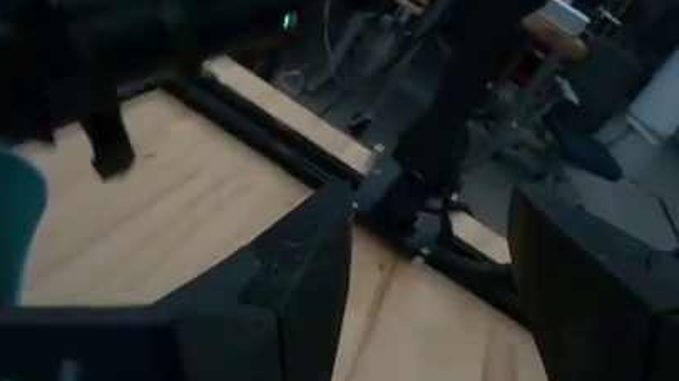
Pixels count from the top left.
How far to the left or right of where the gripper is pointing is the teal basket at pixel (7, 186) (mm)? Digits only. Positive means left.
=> 262
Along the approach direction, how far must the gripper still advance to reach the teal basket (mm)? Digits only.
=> 220
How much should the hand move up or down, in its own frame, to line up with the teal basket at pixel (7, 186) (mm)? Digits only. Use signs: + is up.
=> -110
